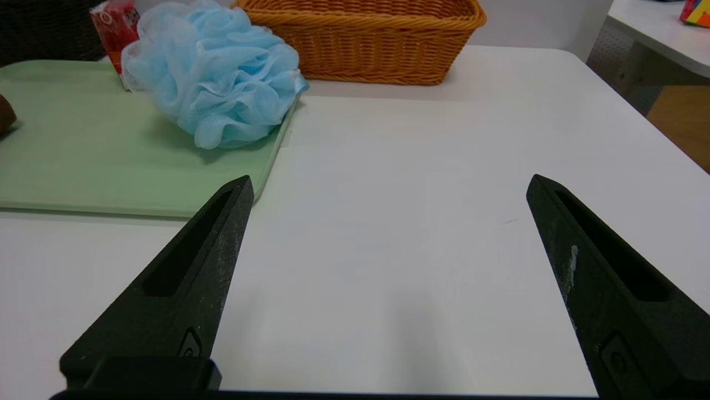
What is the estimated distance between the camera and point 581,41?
573 millimetres

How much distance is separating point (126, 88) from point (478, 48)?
1.627 feet

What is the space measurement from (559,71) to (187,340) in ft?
1.87

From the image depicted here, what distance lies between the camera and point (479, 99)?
1.408 ft

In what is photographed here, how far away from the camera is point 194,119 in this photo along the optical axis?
0.976ft

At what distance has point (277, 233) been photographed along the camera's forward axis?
264 millimetres

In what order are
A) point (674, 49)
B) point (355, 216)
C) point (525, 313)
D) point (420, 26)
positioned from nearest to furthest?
point (525, 313) → point (355, 216) → point (420, 26) → point (674, 49)

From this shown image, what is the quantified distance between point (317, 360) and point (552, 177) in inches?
10.03

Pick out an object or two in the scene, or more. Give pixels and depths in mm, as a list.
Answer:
- tray [111, 166]: 317 mm

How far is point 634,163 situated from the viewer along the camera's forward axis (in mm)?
337

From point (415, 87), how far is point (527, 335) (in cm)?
33.1

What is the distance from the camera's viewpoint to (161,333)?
0.06 meters

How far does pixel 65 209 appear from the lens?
0.893 feet

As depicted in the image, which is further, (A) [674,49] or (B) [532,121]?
(A) [674,49]

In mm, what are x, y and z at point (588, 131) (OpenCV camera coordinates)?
(245, -75, 379)

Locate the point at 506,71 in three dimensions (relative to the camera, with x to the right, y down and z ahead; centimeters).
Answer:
(20.6, -18.2, 49.8)

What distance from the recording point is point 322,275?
0.775 feet

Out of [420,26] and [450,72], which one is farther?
[450,72]
